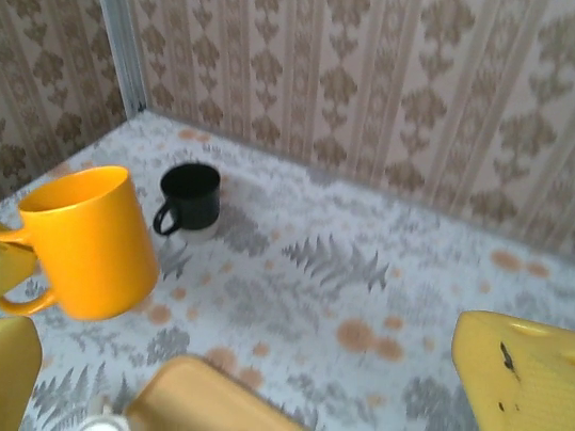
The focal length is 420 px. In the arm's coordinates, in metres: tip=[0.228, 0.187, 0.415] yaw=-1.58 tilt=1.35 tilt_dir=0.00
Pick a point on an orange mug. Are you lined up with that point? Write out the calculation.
Orange mug: pixel (84, 228)
Spot straight below the gripper: below the picture
Offset right in the picture ≈ -0.107 m
Offset up in the picture ≈ 0.144 m
Picture right, in the arm's axes = (cos(yaw), sin(yaw)) = (cos(-1.58), sin(-1.58)) = (-0.009, -1.000)
Picture up, in the arm's axes = (-sin(yaw), cos(yaw)) = (1.000, -0.009)
Move = offset right × picture right + offset up × picture up = -0.107 × (-0.009, -1.000) + 0.144 × (1.000, -0.009) = (0.145, 0.106) m
New position = tip + move = (0.228, 0.187) + (0.145, 0.106) = (0.373, 0.293) m
Length of the move = √(0.145² + 0.106²) = 0.180 m
Lined up (within 0.02 m)? 0.180 ≥ 0.02, so no
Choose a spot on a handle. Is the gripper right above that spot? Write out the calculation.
Handle: pixel (47, 300)
Spot straight below the gripper: below the picture
Offset right in the picture ≈ -0.149 m
Offset up in the picture ≈ 0.134 m
Picture right, in the arm's axes = (cos(yaw), sin(yaw)) = (cos(-1.58), sin(-1.58)) = (-0.009, -1.000)
Picture up, in the arm's axes = (-sin(yaw), cos(yaw)) = (1.000, -0.009)
Move = offset right × picture right + offset up × picture up = -0.149 × (-0.009, -1.000) + 0.134 × (1.000, -0.009) = (0.135, 0.148) m
New position = tip + move = (0.228, 0.187) + (0.135, 0.148) = (0.363, 0.335) m
Length of the move = √(0.135² + 0.148²) = 0.200 m
Lined up (within 0.02 m)? 0.200 ≥ 0.02, so no
